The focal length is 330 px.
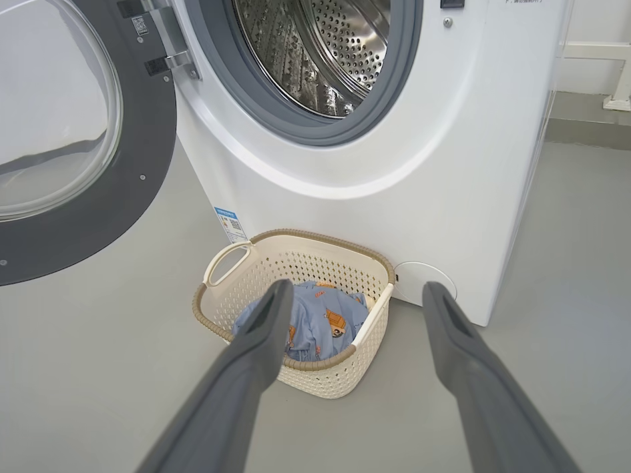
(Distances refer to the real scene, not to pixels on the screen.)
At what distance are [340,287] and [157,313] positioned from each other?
0.370 metres

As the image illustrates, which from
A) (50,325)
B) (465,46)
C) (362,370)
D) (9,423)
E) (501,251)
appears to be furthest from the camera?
(50,325)

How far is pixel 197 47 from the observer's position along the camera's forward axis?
1.570 ft

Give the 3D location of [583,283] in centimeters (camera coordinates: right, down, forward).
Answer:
(46.0, 8.1, 52.7)

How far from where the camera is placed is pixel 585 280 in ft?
1.738

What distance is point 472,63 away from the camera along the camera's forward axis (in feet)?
0.942

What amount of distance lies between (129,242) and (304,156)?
635mm

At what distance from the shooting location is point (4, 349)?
68.8 centimetres

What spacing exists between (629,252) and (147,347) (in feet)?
2.945

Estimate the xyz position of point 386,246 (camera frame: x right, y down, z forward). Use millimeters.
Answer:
(107, 15, 497)

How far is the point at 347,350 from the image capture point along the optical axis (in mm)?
379

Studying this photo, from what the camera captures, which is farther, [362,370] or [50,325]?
[50,325]

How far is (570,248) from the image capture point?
590mm

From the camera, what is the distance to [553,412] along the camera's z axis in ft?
1.291

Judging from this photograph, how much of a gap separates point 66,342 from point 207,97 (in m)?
0.542

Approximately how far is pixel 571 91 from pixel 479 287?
87.9 centimetres

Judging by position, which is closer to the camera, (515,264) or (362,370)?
(362,370)

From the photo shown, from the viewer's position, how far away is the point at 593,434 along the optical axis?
36.5 cm

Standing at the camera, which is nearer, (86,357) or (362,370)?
(362,370)

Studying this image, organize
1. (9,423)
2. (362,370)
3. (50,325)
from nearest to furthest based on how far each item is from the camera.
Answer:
(362,370) < (9,423) < (50,325)

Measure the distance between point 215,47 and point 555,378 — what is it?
65.2 centimetres

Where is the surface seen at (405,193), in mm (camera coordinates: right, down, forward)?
(114, -55, 413)

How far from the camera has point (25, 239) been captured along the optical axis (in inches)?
17.14
